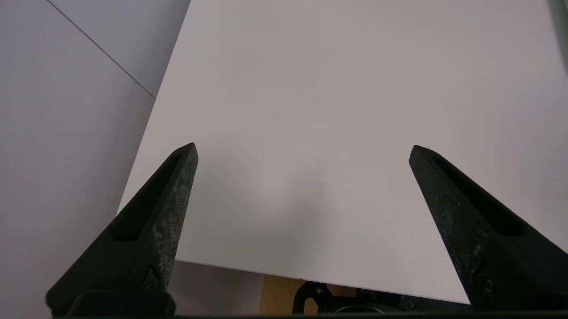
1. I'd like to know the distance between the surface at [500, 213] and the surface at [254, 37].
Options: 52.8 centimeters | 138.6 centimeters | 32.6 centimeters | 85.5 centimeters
32.6 centimeters
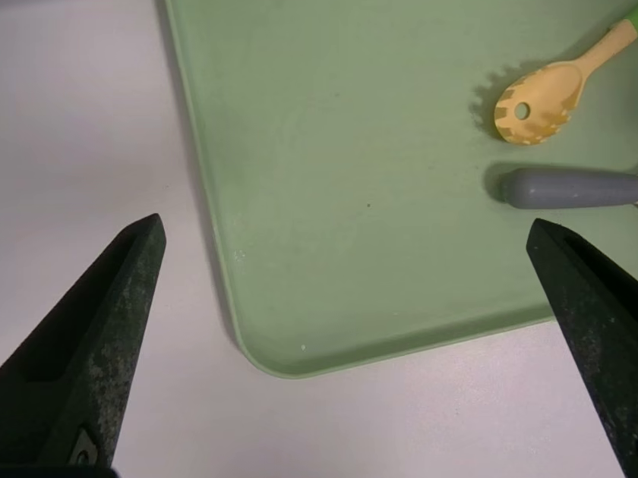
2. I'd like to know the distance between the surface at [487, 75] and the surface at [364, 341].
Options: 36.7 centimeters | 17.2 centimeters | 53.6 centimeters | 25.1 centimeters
17.2 centimeters
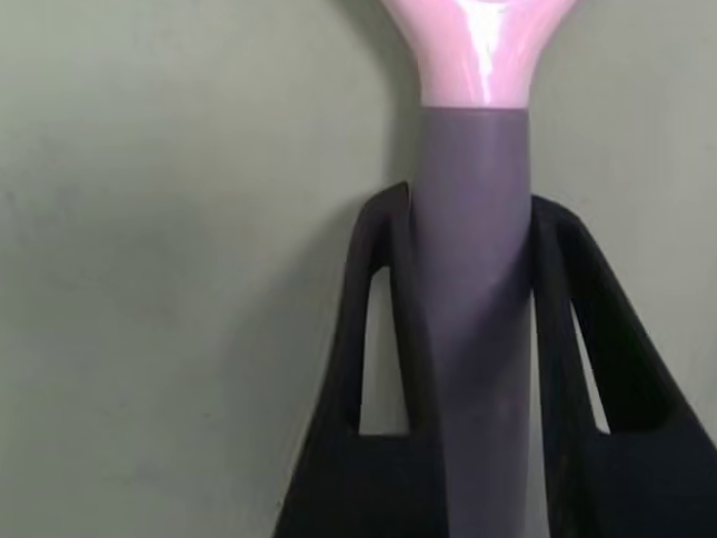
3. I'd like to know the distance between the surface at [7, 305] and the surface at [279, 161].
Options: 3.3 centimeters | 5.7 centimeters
5.7 centimeters
